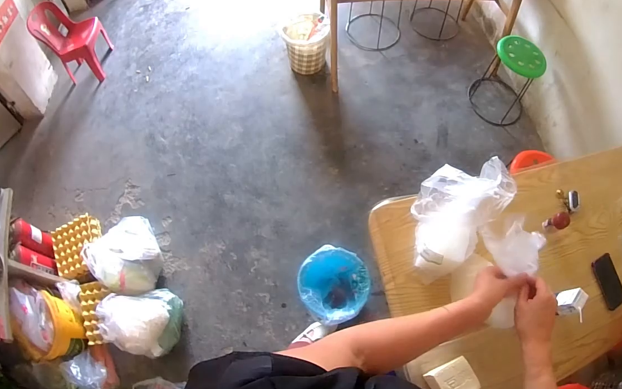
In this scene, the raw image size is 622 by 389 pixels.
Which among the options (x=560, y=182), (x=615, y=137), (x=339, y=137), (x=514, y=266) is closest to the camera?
(x=514, y=266)

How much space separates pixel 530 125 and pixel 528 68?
40.7 centimetres

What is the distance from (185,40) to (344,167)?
4.396ft

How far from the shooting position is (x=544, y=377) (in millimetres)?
376

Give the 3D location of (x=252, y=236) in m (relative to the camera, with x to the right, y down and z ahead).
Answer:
(-0.267, 0.189, 1.536)

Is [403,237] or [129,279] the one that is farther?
[129,279]

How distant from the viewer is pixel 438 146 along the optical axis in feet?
5.36

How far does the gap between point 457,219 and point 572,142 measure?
1284mm

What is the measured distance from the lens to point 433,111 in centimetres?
171.3

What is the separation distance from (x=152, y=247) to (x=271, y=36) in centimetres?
136.5

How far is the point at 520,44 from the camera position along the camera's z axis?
132.8 centimetres

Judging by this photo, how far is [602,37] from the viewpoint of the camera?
0.94 metres

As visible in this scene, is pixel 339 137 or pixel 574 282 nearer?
pixel 574 282

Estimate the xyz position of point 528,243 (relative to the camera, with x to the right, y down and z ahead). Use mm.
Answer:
(366, 96, 502)

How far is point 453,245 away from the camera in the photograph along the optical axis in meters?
0.64

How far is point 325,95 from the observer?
1795 mm

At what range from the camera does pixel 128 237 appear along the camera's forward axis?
143.3 centimetres

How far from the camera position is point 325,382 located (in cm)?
25.4

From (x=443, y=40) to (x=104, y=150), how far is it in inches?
85.45

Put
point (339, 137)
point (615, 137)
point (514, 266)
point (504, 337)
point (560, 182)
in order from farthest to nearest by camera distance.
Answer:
point (339, 137) → point (615, 137) → point (560, 182) → point (504, 337) → point (514, 266)

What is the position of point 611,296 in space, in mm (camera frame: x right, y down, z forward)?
(775, 316, 632)

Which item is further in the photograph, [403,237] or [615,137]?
[615,137]

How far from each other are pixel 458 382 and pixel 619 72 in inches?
53.37
